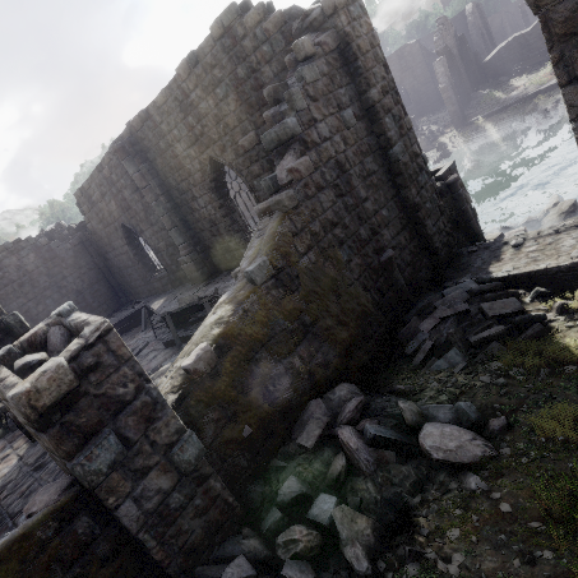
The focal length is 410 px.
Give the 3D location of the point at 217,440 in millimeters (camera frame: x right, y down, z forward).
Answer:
(-1111, 2336, 6081)

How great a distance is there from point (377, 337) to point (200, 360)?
4748 mm

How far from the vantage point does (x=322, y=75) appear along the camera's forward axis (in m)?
9.47

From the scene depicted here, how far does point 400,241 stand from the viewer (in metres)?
10.8

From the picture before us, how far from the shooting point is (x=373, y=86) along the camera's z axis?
33.7ft

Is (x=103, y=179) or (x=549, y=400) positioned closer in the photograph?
(x=549, y=400)

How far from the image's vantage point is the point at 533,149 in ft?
95.8

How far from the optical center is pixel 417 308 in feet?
33.2

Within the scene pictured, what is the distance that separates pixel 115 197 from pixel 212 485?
673 inches

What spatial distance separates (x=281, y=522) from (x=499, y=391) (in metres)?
4.20

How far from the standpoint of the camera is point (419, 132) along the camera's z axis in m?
40.1

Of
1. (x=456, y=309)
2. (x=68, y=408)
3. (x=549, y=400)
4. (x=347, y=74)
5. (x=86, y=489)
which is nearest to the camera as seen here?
(x=68, y=408)

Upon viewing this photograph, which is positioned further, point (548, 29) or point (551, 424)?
point (548, 29)

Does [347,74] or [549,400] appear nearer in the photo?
[549,400]

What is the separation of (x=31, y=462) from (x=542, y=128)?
3481 cm

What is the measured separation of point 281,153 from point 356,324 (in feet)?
13.2

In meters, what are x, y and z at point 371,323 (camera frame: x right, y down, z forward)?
(1.84, 0.80, 9.49)

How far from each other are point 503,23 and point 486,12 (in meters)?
7.94

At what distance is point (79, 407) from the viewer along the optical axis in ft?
14.8

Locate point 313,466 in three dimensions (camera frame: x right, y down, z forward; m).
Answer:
(0.35, 2.74, 6.24)

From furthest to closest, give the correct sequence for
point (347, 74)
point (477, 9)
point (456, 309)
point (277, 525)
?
point (477, 9), point (347, 74), point (456, 309), point (277, 525)

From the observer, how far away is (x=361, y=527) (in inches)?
201

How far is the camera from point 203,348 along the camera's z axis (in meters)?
6.24
